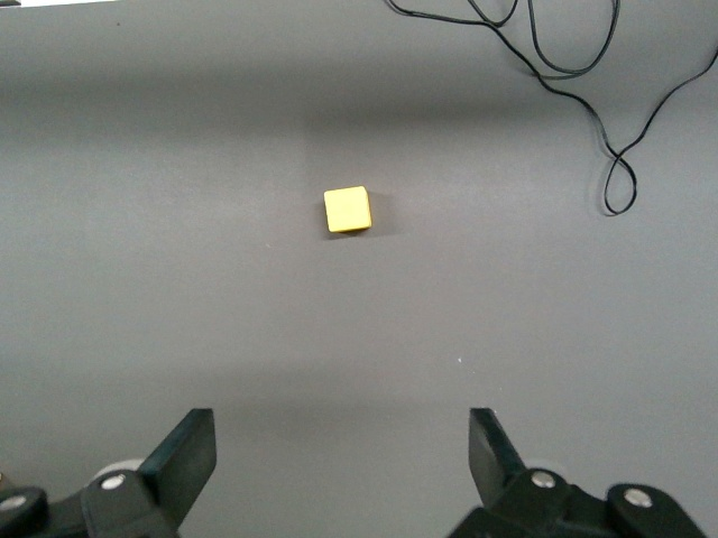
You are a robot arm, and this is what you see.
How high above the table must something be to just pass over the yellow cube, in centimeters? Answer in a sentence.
It reaches 5.2 cm.
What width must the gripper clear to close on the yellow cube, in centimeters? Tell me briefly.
About 5.2 cm across.
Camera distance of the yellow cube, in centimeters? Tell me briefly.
Estimated at 52.8 cm.
